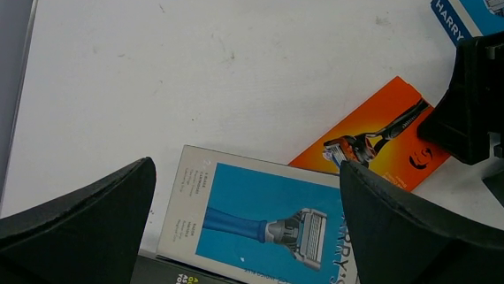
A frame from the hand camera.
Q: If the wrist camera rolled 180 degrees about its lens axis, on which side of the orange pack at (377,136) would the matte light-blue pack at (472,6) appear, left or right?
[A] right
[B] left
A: B
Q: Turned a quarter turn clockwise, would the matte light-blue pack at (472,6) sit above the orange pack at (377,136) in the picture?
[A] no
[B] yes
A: A
